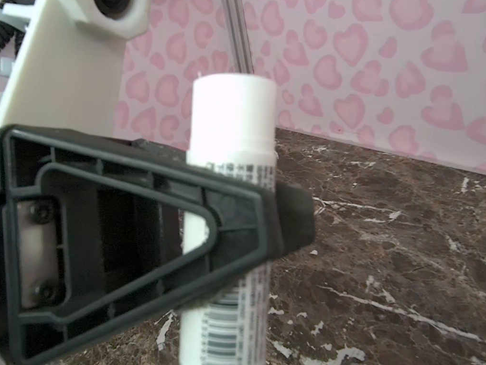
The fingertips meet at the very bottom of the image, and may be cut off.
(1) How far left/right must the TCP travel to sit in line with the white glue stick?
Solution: Right 0.6 centimetres.
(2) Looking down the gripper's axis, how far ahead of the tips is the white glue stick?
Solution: Approximately 2.1 centimetres.
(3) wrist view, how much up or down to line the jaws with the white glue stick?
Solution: Up 6.7 centimetres.
